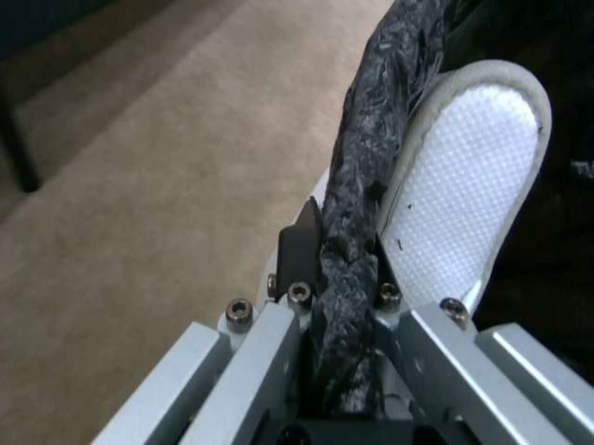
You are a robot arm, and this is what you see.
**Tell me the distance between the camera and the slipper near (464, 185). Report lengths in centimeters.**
roughly 15.7 cm

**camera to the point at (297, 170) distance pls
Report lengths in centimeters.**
roughly 66.5 cm

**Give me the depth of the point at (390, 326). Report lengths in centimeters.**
roughly 9.4 cm

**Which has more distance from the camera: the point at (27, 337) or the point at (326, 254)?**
the point at (27, 337)

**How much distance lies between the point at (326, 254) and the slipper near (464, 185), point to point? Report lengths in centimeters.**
roughly 9.8 cm

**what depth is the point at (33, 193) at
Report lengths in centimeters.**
roughly 44.2 cm

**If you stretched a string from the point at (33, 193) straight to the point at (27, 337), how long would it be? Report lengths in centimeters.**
roughly 16.6 cm

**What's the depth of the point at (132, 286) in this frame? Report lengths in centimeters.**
roughly 43.2 cm

